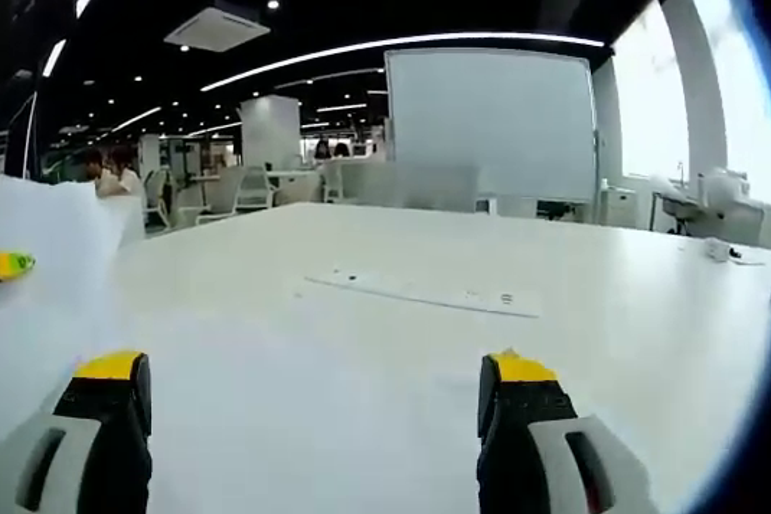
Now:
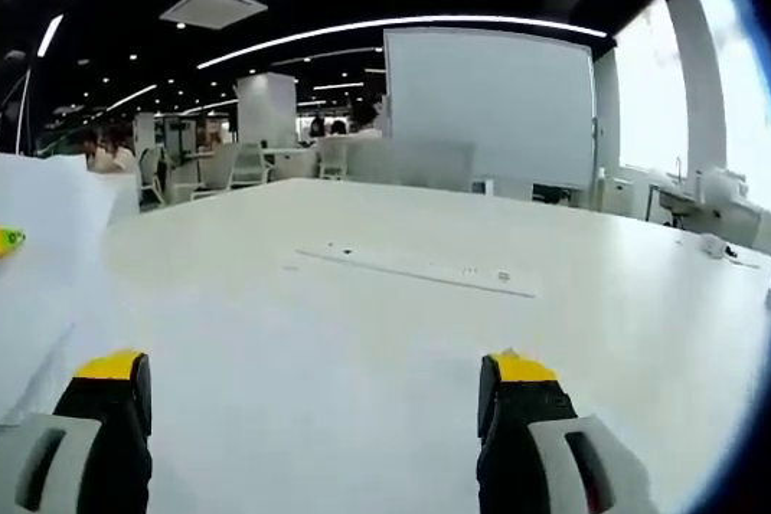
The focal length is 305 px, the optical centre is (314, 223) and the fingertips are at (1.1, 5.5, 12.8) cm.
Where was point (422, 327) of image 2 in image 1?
[426, 350]
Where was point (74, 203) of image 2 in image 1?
[82, 230]
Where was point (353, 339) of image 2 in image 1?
[359, 362]
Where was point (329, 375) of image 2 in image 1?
[334, 396]
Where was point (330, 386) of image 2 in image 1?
[335, 407]
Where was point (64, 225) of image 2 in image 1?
[74, 251]
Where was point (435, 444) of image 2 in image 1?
[436, 458]
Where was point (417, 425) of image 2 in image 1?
[418, 441]
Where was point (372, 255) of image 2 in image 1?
[377, 280]
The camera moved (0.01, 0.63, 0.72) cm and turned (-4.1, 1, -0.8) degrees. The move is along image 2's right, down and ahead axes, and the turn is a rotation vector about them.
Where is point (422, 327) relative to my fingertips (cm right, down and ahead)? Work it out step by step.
Match in image 1: (426, 350)
Lens distortion: too large to triangulate
Depth: about 23.0 cm
Right of the camera: about 8.9 cm
Down from the camera: about 8.6 cm
From the fingertips = (right, down, depth) - fingertips = (8.9, 8.6, 23.0) - (1.1, 5.5, 12.8) = (7.8, 3.1, 10.2) cm
Between the fingers? no
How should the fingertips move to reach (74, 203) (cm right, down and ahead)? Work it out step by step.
Match in image 1: (82, 230)
Lens distortion: too large to triangulate
Depth: about 22.1 cm
Right of the camera: about -22.7 cm
Down from the camera: about -1.9 cm
From the fingertips = (right, down, depth) - fingertips = (-22.7, -1.9, 22.1) - (1.1, 5.5, 12.8) = (-23.8, -7.4, 9.3) cm
Between the fingers? no
